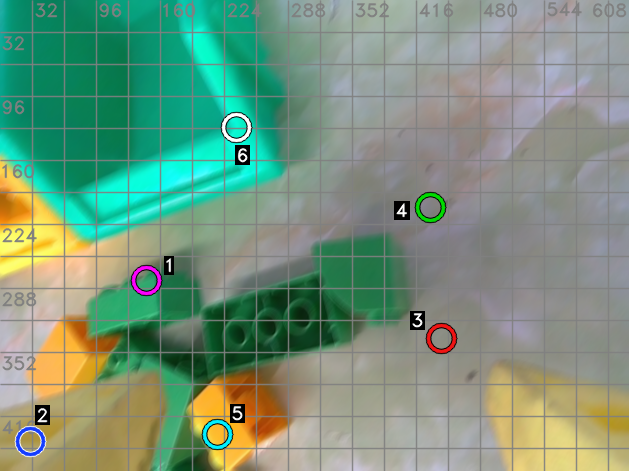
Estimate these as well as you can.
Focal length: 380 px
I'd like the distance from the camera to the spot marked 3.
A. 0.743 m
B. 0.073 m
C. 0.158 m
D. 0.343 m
C
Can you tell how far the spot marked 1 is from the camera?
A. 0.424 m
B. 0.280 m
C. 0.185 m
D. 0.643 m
C
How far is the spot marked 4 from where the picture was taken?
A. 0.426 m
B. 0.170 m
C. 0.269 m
B
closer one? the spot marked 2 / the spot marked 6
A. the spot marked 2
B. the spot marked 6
A
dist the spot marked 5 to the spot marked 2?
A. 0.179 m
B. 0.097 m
B
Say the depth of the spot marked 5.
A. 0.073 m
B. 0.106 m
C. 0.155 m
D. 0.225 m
C
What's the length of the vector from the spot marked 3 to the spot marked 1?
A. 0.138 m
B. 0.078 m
A
